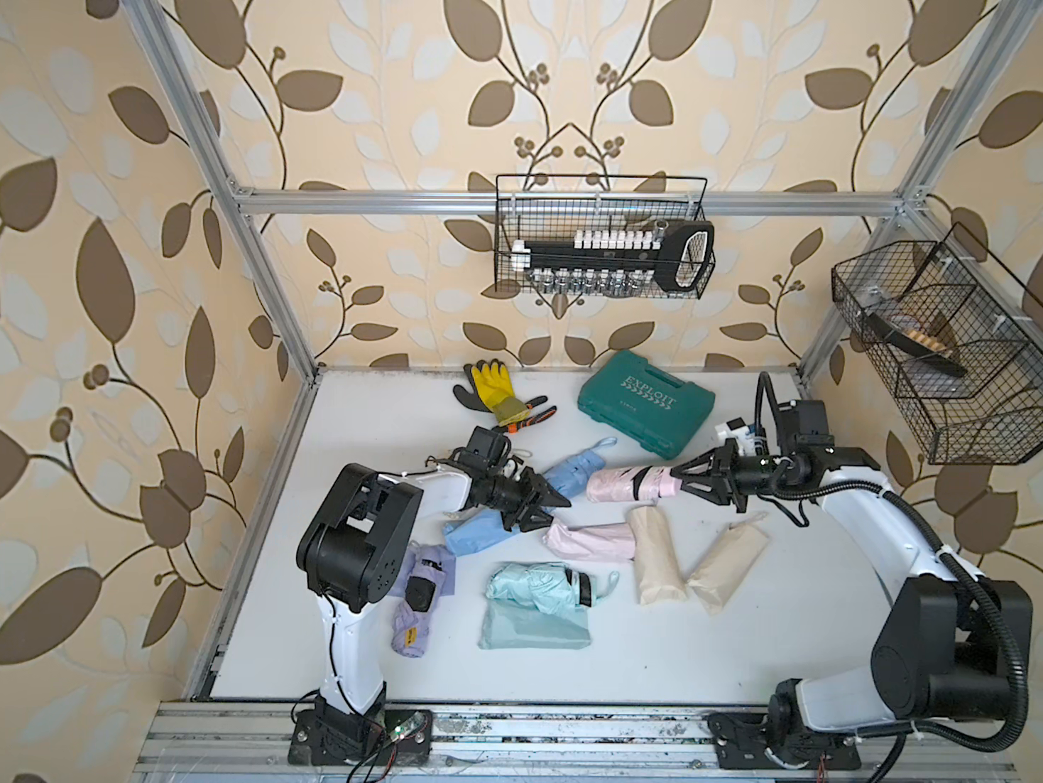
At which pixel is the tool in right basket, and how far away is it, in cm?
(914, 343), 75.5 cm
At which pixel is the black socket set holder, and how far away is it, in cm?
(674, 255), 85.3 cm
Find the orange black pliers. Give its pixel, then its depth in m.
(531, 404), 1.147 m
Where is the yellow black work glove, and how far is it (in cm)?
(489, 389), 115.9 cm
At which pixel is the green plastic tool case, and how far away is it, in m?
(623, 393), 1.125 m
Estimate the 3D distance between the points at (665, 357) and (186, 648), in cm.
109.9
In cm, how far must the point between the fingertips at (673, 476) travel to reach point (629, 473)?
7.3
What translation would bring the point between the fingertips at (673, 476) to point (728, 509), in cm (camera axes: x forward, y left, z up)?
-4.9, -6.8, -4.4
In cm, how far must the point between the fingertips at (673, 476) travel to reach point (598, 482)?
12.5
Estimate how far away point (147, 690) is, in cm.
75.0
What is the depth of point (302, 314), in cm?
115.4
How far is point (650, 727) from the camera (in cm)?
76.7
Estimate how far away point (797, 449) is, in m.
0.66
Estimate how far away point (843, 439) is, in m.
1.16
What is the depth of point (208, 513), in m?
0.90
